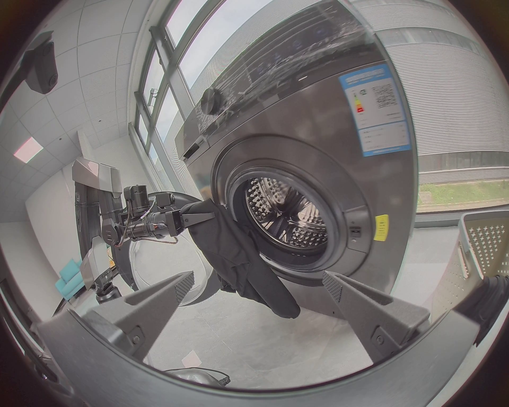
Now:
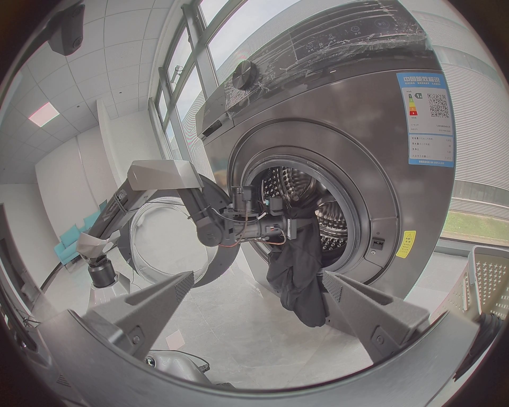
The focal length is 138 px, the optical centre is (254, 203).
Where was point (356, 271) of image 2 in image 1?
[343, 260]
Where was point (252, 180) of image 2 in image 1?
[235, 192]
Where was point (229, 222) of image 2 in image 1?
moved
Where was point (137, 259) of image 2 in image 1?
[140, 283]
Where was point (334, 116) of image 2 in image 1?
[291, 127]
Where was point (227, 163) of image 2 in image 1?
[210, 179]
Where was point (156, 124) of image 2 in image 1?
[139, 148]
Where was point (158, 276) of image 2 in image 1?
hidden
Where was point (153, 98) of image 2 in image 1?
[132, 122]
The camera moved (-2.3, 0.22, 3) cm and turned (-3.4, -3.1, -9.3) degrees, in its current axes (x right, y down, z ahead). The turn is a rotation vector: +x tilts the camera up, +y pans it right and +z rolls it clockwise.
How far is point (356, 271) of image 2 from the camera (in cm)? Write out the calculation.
Same point in image 1: (343, 260)
Lens distortion: too large to triangulate
Depth by eye ≈ 23.0 cm
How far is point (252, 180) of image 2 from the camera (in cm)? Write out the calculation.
Same point in image 1: (235, 192)
Lens distortion: small
Corrected for the turn = (235, 192) rotated by (3.4, 3.1, 9.3) degrees = (245, 181)
Shift in x = 245 - 252 = -7 px, too small to triangulate
Depth by eye ≈ 35.0 cm
